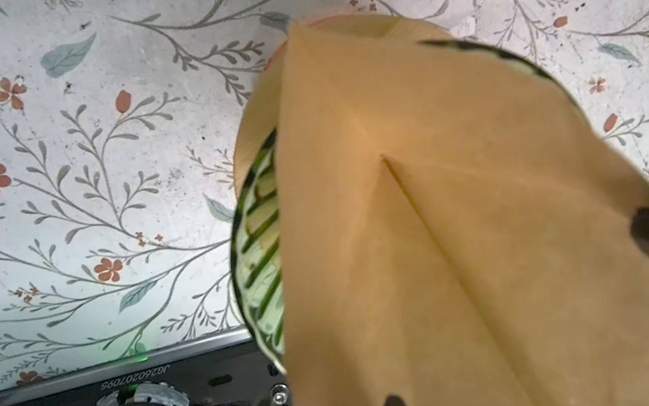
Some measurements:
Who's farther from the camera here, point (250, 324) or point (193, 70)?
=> Point (193, 70)
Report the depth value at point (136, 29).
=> About 8.7 inches
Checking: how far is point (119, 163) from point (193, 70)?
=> About 2.5 inches
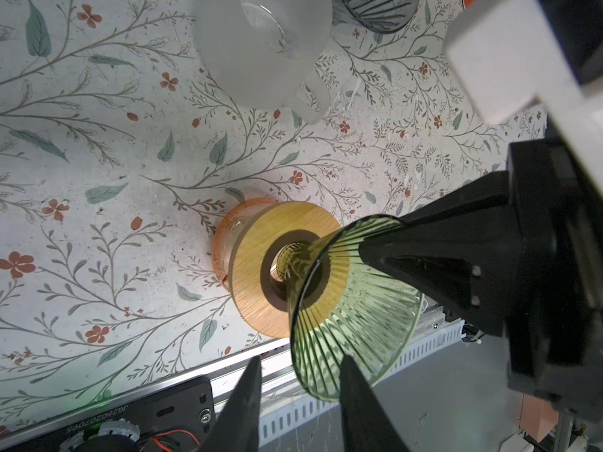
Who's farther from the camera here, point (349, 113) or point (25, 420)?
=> Point (349, 113)
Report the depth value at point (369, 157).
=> About 13.4 inches
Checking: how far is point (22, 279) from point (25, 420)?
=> About 4.4 inches
